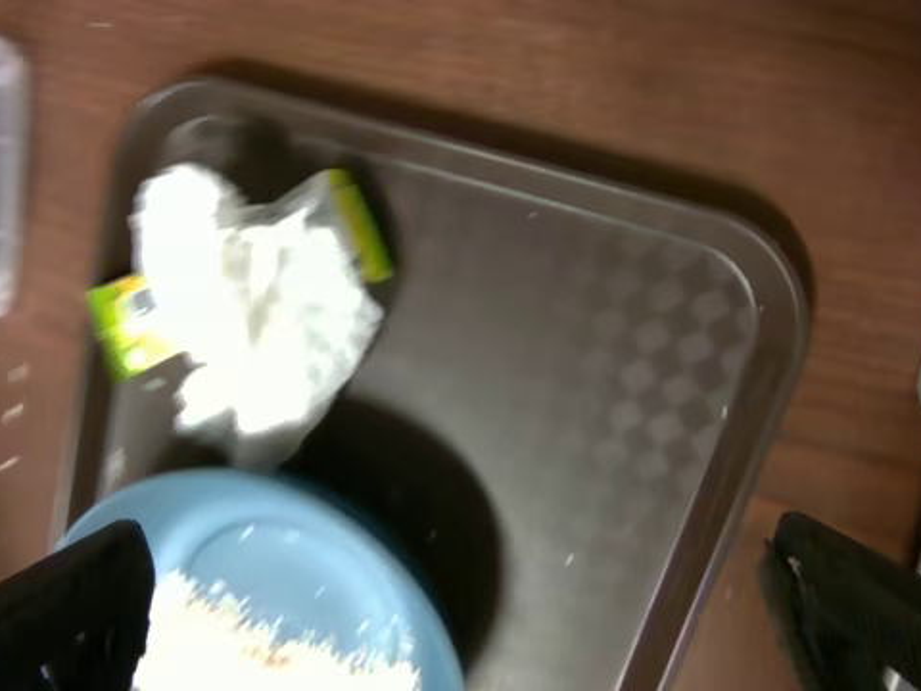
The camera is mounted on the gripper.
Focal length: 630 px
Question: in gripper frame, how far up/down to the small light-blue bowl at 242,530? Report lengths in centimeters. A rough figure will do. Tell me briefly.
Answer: The gripper should go 14 centimetres down.

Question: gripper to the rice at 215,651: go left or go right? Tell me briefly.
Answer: I'd say left.

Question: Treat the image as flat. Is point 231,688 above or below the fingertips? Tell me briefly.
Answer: In the image, point 231,688 is below the fingertips.

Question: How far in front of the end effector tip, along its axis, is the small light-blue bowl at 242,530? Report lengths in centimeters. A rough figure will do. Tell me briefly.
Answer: Around 17 centimetres forward.

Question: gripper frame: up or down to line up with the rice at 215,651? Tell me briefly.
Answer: Go down.

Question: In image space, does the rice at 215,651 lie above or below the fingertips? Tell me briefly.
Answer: The rice at 215,651 appears below the fingertips in the photo.

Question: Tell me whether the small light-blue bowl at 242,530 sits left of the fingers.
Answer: Yes

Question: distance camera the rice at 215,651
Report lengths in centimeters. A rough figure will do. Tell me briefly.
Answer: Estimated at 32 centimetres.

